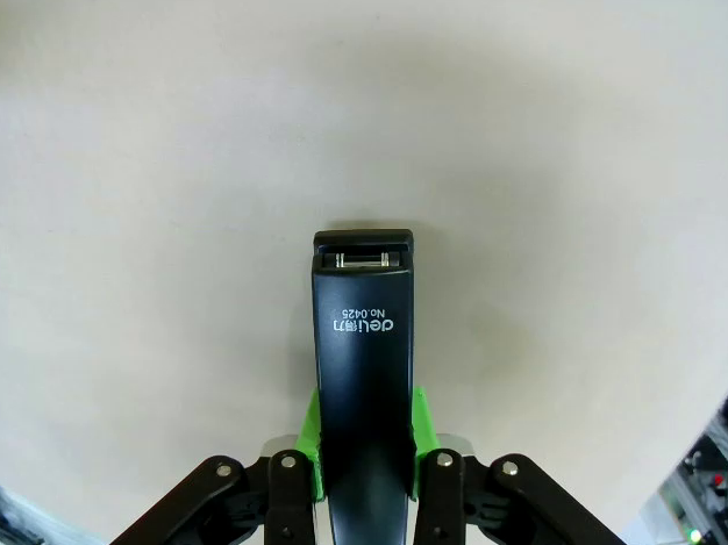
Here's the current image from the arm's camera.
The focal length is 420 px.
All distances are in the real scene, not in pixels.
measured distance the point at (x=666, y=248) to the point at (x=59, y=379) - 313 mm
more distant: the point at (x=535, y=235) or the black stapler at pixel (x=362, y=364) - the point at (x=535, y=235)
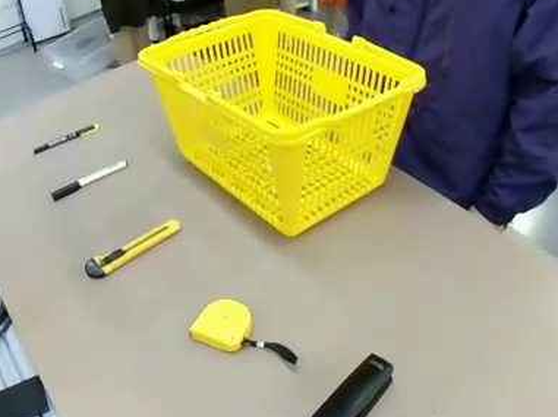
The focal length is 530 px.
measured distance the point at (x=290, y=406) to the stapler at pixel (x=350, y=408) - 77 mm
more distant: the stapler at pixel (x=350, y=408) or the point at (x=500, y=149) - the point at (x=500, y=149)
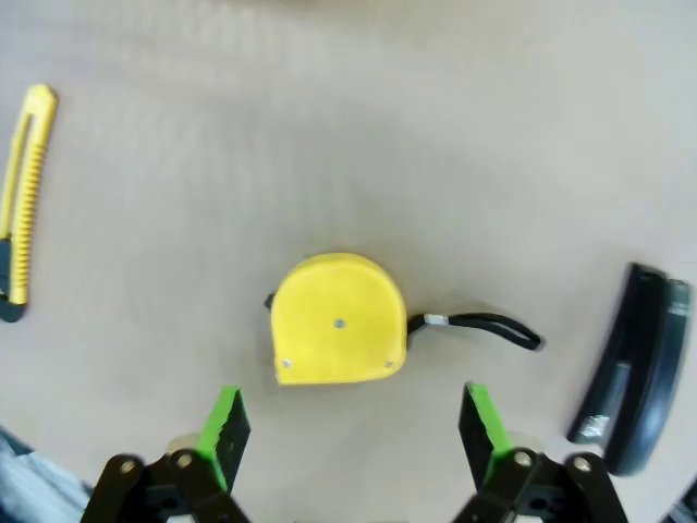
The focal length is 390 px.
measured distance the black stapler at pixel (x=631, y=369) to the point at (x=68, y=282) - 314 mm
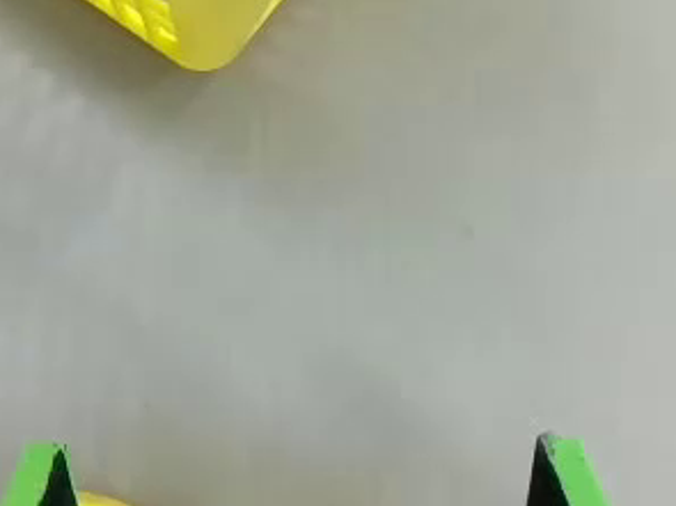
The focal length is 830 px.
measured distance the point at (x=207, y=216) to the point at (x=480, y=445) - 113 mm
